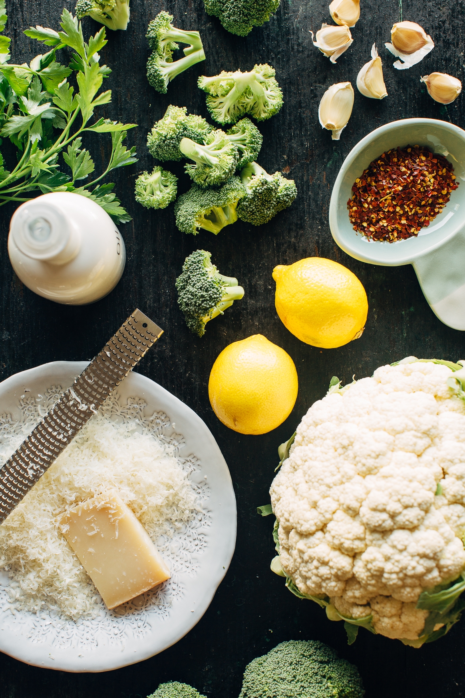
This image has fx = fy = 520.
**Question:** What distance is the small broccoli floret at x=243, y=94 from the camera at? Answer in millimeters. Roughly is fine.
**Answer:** The small broccoli floret at x=243, y=94 sits about 423 mm away.

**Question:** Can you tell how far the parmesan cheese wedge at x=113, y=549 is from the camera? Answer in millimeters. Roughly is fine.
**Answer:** Approximately 409 mm.

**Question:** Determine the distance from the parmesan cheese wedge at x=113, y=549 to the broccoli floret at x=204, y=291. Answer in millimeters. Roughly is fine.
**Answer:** About 214 mm apart.

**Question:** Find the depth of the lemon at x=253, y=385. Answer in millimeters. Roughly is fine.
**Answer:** The camera is 387 mm from the lemon at x=253, y=385.

